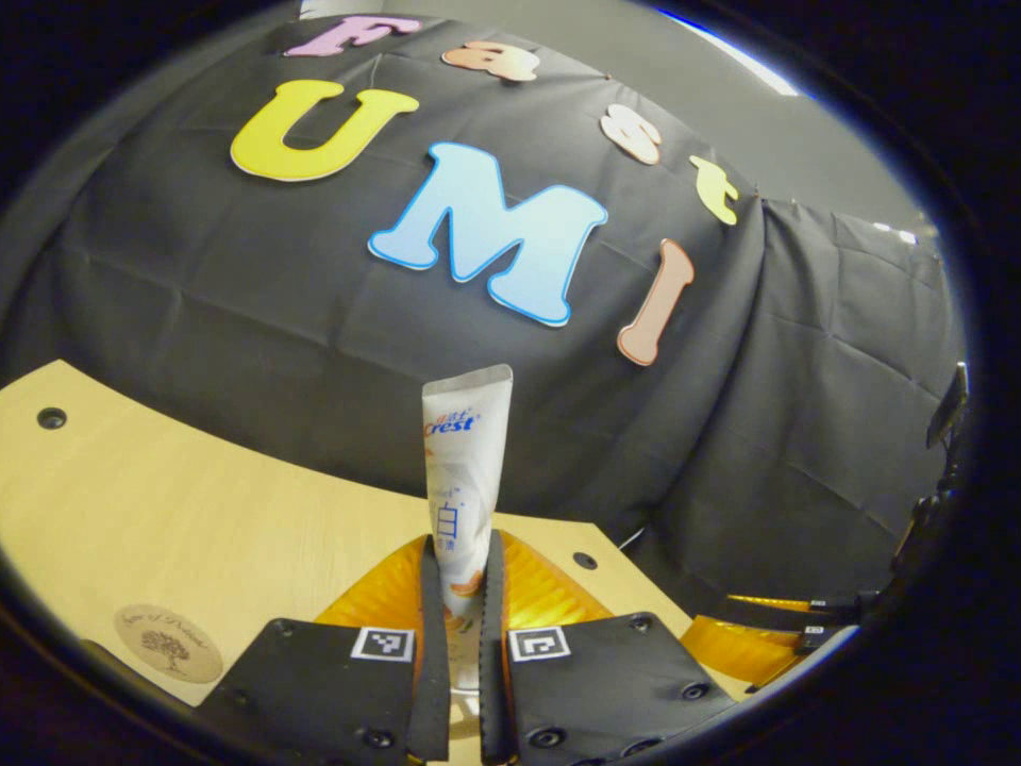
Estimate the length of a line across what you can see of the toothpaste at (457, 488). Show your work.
True span ≈ 2.4 cm
Opposite edges: (427, 485), (497, 494)
Apparent span = sqrt((497 - 427)^2 + (494 - 485)^2) = 71 px
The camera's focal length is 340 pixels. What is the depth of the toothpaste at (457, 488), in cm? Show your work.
Depth = focal length * true span / apparent span = 340 * 2.4 / 71 = 11.5 cm
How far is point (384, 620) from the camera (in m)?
0.072
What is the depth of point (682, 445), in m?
0.881
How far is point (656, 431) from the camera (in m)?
0.842
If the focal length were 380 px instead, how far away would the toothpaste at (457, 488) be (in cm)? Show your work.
Depth = focal length * true span / apparent span = 380 * 2.4 / 71 = 12.8 cm
